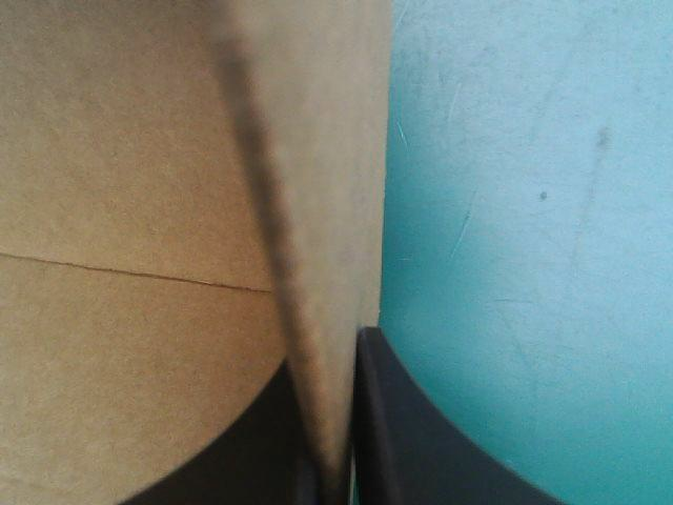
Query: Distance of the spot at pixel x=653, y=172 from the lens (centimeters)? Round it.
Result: roughly 24 cm
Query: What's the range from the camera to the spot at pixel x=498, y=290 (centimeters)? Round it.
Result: roughly 26 cm
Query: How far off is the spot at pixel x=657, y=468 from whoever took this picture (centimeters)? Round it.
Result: roughly 26 cm
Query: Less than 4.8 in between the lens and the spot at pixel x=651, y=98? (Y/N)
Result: N
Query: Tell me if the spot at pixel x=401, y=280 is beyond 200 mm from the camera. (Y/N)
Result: Y
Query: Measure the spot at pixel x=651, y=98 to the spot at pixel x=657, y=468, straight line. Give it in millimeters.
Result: roughly 178 mm
